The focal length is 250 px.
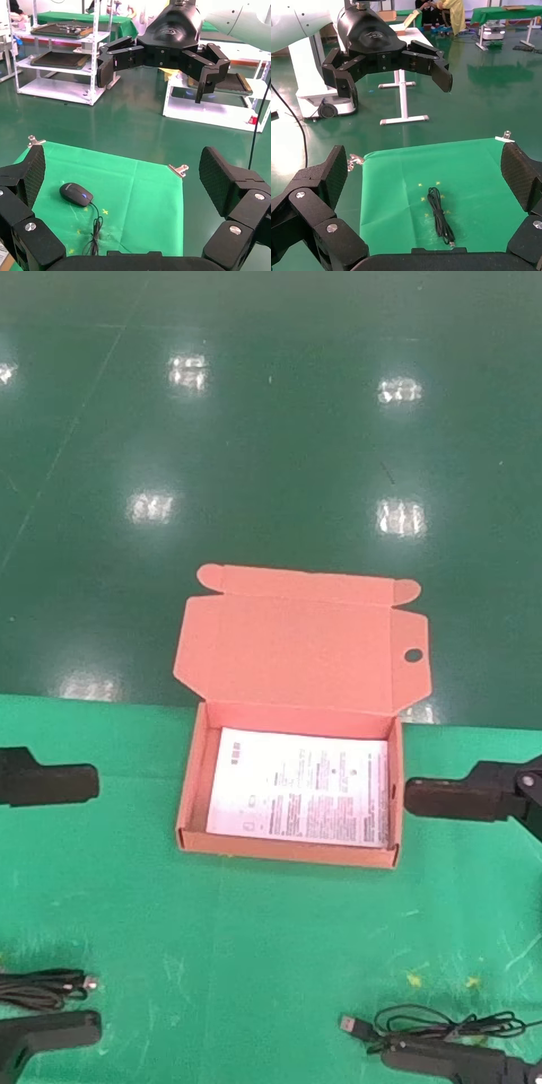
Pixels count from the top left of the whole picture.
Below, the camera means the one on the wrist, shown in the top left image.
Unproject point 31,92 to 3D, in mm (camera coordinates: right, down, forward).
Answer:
(-1284, -536, 2927)

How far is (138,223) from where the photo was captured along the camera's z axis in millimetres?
716

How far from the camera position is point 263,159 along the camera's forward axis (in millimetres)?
2230

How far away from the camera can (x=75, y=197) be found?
0.726 meters

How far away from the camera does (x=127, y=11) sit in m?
3.500

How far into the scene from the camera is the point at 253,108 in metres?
3.095

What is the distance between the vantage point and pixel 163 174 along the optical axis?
918 mm

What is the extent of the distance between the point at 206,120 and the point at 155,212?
2133 millimetres

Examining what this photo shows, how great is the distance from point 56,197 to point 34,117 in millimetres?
1975

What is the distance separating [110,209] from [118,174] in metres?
0.160

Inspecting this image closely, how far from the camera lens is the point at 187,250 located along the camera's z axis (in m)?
1.564

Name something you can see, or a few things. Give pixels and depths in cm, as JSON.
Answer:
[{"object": "mouse", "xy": [74, 193], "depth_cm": 72.8}]

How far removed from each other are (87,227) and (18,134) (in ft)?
6.071

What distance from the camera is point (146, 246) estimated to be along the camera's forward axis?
0.658m

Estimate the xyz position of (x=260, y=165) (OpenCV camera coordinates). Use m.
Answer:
(1.032, 0.253, 2.155)
